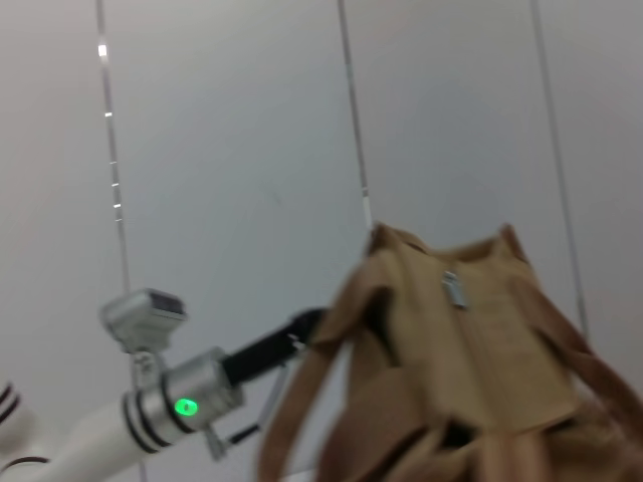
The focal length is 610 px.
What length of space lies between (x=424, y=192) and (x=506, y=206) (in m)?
0.111

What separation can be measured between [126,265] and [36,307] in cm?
12.9

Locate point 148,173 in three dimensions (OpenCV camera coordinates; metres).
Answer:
(-0.264, -0.102, 0.895)

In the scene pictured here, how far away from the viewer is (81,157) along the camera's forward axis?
87.6 centimetres

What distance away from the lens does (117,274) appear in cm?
87.7

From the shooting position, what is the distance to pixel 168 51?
0.910 metres

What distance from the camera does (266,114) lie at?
920 mm

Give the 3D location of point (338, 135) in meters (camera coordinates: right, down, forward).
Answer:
(0.015, -0.162, 0.916)

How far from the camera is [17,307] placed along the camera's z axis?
32.98 inches

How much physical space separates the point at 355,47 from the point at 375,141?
0.141 metres

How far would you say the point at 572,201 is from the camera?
785mm

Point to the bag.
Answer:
(472, 342)

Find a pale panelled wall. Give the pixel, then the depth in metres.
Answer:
[232, 151], 0.914 metres

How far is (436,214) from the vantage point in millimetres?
837

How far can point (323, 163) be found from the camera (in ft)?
3.005

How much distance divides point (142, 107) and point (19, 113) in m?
0.164
